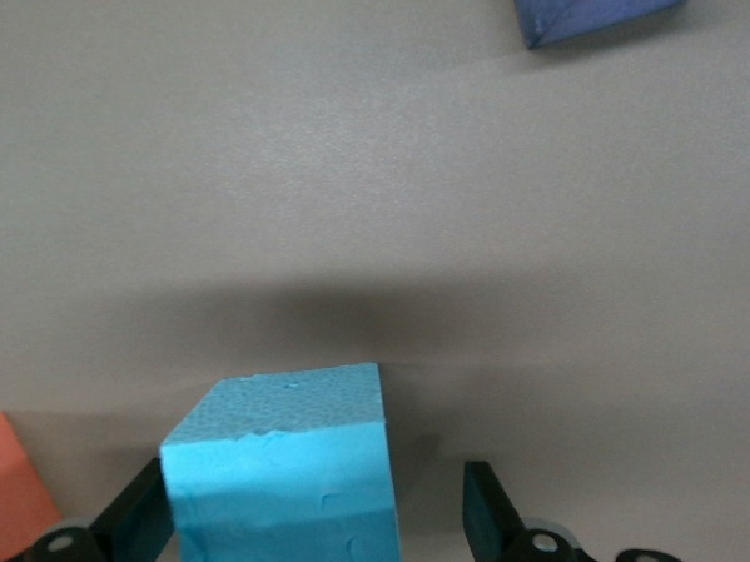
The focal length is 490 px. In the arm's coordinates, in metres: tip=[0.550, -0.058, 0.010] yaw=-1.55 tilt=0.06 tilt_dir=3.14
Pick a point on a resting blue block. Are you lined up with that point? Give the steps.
Resting blue block: at (278, 471)
Spot straight below the gripper: (322, 471)
Offset right in the image: about -0.009 m
Offset up in the image: about 0.021 m
Image right, in the arm's axes = (cos(yaw), sin(yaw)) = (cos(-1.55), sin(-1.55)) = (0.021, -1.000)
Image up, in the arm's axes = (-sin(yaw), cos(yaw)) = (1.000, 0.021)
Move = offset right * image right + offset up * image up = -0.009 * (0.021, -1.000) + 0.021 * (1.000, 0.021) = (0.021, 0.009) m
Target = tip + move = (0.550, -0.058) + (0.021, 0.009) = (0.571, -0.049) m
Distance to move = sqrt(0.021^2 + 0.009^2) = 0.023 m
Lined up (within 0.02 m)? 0.023 >= 0.02, so no
